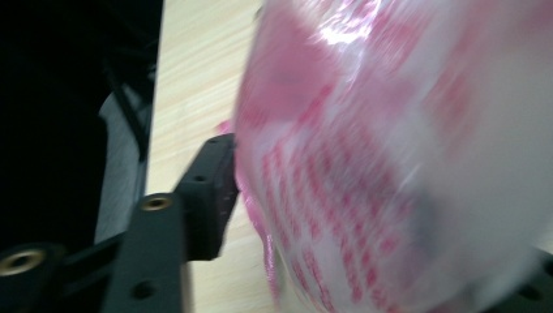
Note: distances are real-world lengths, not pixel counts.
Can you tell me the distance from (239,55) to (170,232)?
0.653 ft

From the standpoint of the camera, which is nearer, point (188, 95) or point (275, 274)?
point (275, 274)

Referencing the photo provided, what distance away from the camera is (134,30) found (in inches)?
47.31

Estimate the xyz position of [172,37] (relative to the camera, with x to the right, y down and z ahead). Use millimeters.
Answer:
(-108, -125, 296)

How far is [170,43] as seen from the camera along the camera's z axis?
29.2 centimetres

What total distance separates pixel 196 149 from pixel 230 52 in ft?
0.307

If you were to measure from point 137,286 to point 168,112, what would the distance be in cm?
20.6

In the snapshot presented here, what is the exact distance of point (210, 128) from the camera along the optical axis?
0.676ft

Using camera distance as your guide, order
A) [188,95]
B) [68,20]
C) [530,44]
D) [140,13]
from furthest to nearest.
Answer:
[140,13], [68,20], [188,95], [530,44]

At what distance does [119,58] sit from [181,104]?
104.4 cm

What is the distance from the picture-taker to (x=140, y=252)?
0.056 meters

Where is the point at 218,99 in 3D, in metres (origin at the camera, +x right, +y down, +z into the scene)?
(-0.044, -0.043, 0.218)

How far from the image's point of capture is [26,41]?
979mm

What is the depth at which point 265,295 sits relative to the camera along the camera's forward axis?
0.426ft

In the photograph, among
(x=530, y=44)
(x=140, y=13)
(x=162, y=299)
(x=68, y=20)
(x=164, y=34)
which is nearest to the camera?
(x=162, y=299)

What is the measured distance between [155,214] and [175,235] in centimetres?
1.1

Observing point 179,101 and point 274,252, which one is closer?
point 274,252

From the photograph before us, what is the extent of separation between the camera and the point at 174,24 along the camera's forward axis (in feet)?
1.014

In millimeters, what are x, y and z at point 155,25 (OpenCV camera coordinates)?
(-528, -578, 1241)

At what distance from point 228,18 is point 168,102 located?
0.100 meters

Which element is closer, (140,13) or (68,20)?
(68,20)

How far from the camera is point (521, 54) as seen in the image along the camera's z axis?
120mm

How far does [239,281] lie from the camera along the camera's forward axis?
0.472 feet
